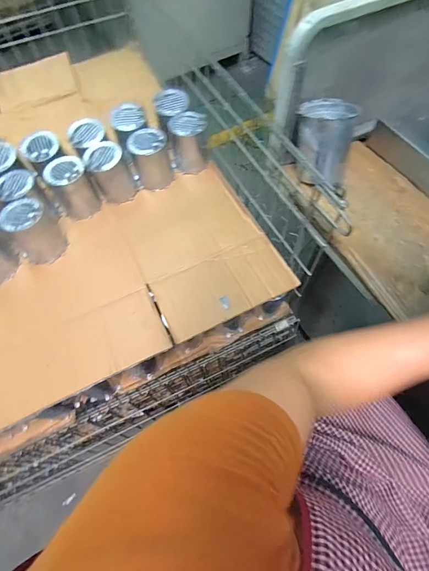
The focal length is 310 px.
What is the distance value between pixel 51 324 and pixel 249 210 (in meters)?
0.498

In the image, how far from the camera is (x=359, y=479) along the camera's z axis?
448mm

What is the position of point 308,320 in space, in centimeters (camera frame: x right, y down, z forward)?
(30.7, 11.6, 102.8)

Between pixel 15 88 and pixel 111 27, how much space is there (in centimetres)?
33.6

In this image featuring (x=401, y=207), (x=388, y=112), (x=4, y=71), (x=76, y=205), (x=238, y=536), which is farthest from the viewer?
(x=4, y=71)

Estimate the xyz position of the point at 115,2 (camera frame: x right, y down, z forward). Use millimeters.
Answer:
(-282, -805, 890)

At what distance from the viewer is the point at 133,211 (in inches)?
30.43

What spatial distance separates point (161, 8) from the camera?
5.795 feet

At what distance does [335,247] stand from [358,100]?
0.338 meters

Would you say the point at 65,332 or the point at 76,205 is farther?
the point at 76,205

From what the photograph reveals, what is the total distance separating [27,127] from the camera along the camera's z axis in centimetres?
86.9

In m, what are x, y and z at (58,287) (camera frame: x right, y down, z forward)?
(-0.334, 0.005, 0.669)

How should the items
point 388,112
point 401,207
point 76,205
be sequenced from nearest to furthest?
point 401,207 → point 388,112 → point 76,205

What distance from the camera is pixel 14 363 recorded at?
1.929ft

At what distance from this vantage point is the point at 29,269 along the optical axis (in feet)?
2.267

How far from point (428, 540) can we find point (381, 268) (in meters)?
0.383

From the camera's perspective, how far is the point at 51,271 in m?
0.686

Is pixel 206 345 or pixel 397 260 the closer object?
pixel 397 260

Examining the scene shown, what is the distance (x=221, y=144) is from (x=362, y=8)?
366 mm

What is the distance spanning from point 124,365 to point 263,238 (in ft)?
1.310

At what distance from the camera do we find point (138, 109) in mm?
737

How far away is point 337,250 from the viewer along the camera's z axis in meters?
0.520
